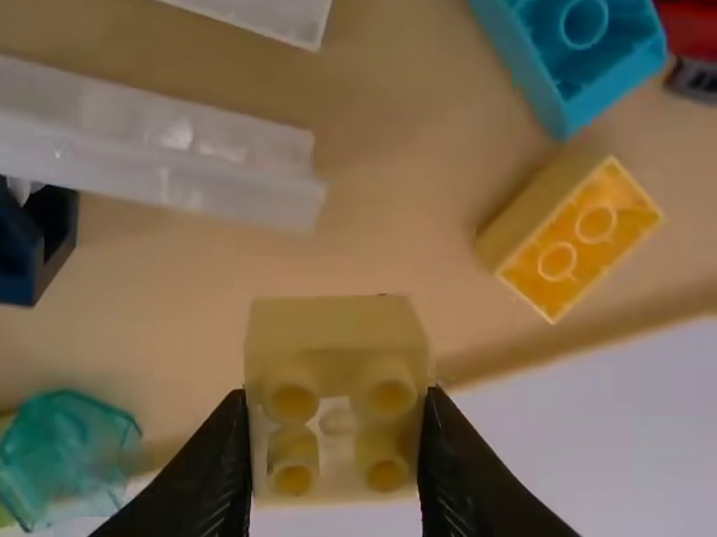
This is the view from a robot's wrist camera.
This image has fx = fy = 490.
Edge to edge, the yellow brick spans 0.048 meters.
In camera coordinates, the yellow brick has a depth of 0.153 meters.
